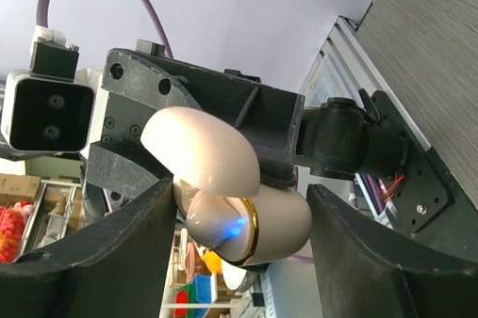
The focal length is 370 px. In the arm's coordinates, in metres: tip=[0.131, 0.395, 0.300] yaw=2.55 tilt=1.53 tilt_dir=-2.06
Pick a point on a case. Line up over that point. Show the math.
Case: pixel (270, 222)
Where the gripper would land: right of the image
Offset right in the image ≈ 0.039 m (measured parallel to the ground, though from here the point appears left of the landing spot)
Offset up in the image ≈ -0.029 m
Image right, in the arm's axes = (cos(yaw), sin(yaw)) = (cos(2.55), sin(2.55)) = (-0.830, 0.558)
Image up, in the arm's axes = (-sin(yaw), cos(yaw)) = (-0.558, -0.830)
Move = offset right × image right + offset up × image up = 0.039 × (-0.830, 0.558) + (-0.029) × (-0.558, -0.830) = (-0.016, 0.046) m
Goal = tip + move = (0.131, 0.395) + (-0.016, 0.046) = (0.115, 0.441) m
Distance to move = √((-0.016)² + 0.046²) = 0.049 m
Lined up already (within 0.02 m)? 0.049 ≥ 0.02, so no
